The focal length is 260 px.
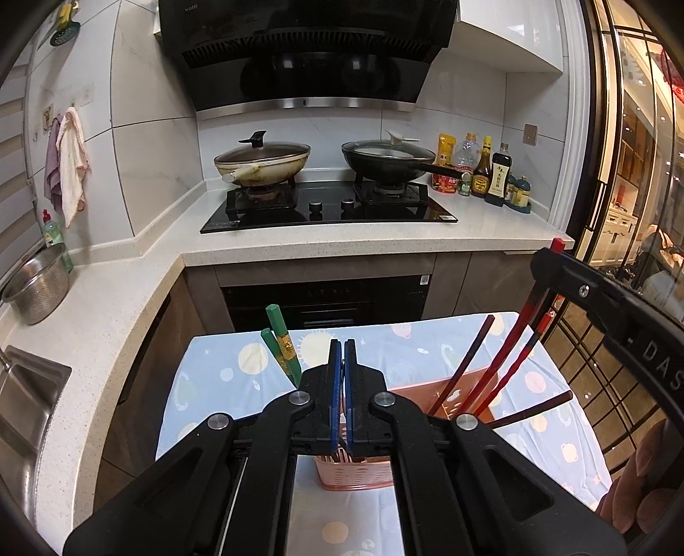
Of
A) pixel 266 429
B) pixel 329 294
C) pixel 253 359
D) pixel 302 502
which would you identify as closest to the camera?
pixel 266 429

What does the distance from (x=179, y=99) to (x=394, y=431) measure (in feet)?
3.600

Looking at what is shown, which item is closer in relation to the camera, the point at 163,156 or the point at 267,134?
the point at 163,156

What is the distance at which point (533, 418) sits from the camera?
0.289m

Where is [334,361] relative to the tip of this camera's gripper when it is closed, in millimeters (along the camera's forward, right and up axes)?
(-27, -3, 0)

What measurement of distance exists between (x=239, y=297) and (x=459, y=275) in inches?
25.19

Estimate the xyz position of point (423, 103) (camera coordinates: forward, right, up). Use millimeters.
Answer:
(935, 352, 763)

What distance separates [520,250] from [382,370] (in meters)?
0.643

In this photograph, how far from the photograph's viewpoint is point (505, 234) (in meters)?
0.698

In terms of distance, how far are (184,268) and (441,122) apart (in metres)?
1.166

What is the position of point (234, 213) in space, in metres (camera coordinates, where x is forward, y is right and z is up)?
(0.743, -0.331, 0.196)

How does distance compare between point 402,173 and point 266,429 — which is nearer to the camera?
point 266,429

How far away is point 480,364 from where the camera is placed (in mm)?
389

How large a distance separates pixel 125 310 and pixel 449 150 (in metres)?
1.291

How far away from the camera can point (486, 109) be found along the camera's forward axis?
0.950 meters

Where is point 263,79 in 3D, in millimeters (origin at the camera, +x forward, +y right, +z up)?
(718, -287, 713)

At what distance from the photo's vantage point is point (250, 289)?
0.670 m

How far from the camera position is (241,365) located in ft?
1.239

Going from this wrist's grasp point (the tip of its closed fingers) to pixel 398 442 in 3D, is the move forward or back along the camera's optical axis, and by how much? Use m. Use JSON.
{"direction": "back", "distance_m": 0.072}

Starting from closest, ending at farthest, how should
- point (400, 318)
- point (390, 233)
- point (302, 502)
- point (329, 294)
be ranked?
point (302, 502) → point (390, 233) → point (329, 294) → point (400, 318)

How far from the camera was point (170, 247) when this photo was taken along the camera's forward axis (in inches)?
23.17

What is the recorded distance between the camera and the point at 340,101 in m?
0.858

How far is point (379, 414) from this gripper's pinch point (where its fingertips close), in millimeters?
59

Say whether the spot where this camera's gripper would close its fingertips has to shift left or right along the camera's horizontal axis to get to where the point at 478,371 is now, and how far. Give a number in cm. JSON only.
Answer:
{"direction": "right", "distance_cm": 13.3}

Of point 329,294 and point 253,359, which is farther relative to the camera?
point 329,294

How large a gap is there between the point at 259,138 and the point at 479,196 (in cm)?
90.4

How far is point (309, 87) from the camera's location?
78.9 cm
